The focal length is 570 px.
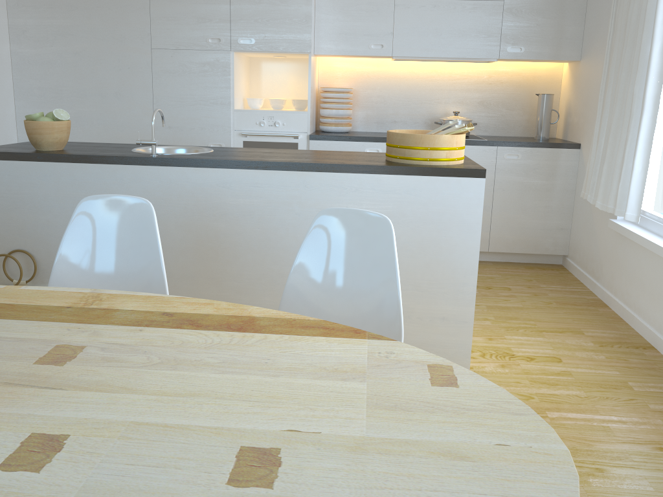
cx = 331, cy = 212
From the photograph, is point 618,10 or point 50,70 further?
point 50,70

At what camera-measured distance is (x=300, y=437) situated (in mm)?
893

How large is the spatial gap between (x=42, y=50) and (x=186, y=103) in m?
1.16

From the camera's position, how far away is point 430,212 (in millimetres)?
2564

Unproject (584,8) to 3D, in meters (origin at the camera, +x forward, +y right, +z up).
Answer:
(4.20, 1.85, 1.49)

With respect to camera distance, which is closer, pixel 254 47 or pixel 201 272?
pixel 201 272

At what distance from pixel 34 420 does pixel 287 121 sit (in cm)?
357

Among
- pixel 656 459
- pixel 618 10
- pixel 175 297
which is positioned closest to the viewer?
pixel 175 297

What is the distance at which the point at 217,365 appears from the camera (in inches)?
44.1

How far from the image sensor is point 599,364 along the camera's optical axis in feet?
9.17

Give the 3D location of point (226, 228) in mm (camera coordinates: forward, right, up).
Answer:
(2644, -483, -73)

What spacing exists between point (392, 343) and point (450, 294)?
4.78 ft

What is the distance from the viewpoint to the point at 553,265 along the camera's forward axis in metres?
4.44

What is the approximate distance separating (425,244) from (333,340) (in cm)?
141

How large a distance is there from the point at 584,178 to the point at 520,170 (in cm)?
44

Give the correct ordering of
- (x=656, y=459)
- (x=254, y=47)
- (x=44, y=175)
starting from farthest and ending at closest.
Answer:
(x=254, y=47), (x=44, y=175), (x=656, y=459)

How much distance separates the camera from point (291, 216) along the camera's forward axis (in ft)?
8.57

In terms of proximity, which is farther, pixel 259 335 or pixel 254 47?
pixel 254 47

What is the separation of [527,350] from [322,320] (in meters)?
1.93

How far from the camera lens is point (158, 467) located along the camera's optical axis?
0.81 meters

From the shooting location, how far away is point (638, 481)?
193 centimetres

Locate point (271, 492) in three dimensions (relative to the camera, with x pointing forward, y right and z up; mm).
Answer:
(767, -80, -376)

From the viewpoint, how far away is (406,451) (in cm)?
86
